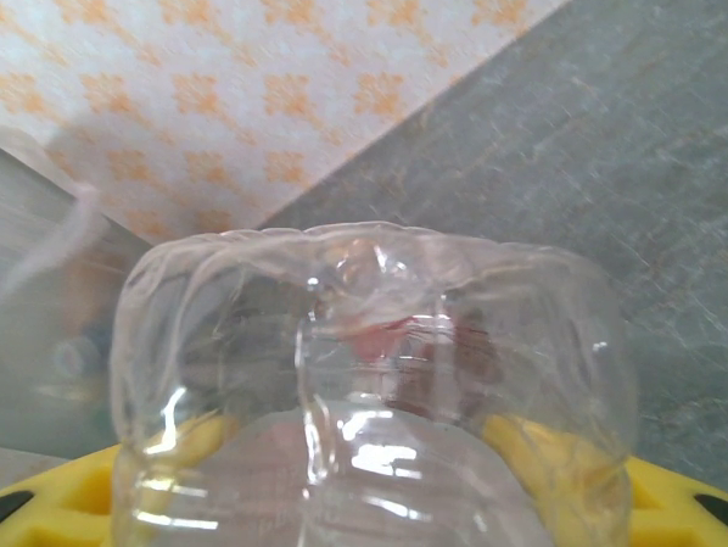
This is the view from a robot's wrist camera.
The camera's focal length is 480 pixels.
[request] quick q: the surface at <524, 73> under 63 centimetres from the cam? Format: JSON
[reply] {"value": true}
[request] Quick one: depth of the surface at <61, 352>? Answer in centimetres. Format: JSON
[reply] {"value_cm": 37}
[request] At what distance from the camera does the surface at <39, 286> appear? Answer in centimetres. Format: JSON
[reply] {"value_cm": 35}
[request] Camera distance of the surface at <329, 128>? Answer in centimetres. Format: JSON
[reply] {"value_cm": 52}
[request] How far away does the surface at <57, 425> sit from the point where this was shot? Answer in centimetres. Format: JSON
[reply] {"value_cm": 40}
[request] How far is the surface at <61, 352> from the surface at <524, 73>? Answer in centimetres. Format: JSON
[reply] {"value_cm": 44}
